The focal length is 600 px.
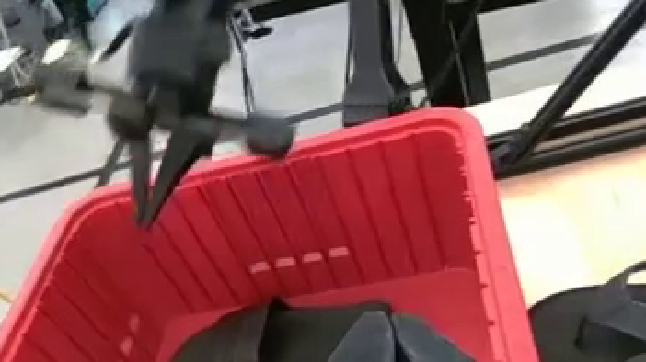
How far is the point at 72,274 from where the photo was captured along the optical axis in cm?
60.0

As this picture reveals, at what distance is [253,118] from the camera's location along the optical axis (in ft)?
1.426

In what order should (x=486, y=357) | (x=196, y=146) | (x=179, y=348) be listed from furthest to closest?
(x=179, y=348) → (x=486, y=357) → (x=196, y=146)

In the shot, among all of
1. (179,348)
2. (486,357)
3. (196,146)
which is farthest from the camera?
(179,348)

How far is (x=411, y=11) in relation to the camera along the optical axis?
3.811ft

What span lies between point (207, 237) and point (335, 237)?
14.4cm

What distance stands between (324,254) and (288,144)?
0.259 meters

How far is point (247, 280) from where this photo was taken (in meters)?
0.703

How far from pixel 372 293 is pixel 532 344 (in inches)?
13.40

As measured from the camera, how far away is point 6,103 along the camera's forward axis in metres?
4.171

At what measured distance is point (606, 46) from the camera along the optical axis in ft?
2.162

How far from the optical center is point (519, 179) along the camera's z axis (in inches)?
29.94

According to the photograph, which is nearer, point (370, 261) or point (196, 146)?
point (196, 146)

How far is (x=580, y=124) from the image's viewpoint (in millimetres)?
780

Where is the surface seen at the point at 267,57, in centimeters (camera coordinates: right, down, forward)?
(-30.6, -68.0, 339.3)

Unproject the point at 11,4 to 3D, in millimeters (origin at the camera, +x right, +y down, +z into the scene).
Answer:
(-2286, -1291, 4511)

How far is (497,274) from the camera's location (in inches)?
15.68

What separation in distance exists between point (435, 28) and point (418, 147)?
2.159ft

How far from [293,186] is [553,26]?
2503 mm

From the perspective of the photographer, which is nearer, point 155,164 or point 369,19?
point 155,164

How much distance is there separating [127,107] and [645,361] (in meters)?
0.433

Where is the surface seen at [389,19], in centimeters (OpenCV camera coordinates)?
(7.8, -18.8, 71.3)
